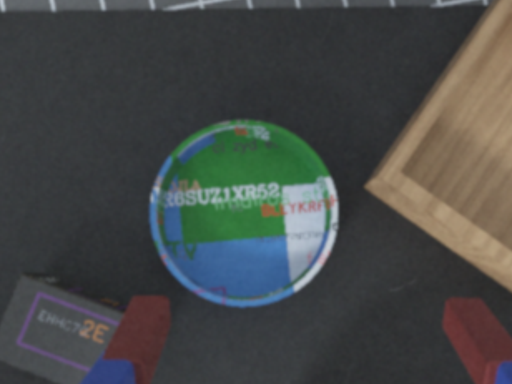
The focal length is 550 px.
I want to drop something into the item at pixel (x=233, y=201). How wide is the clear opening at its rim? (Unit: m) 0.077
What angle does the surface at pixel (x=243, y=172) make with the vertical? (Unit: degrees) 90
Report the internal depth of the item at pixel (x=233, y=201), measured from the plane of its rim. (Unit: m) 0.016
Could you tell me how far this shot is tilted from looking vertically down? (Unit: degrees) 9
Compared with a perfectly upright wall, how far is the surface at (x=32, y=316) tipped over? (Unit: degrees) 90
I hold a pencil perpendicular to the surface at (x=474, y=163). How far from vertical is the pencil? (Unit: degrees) 0
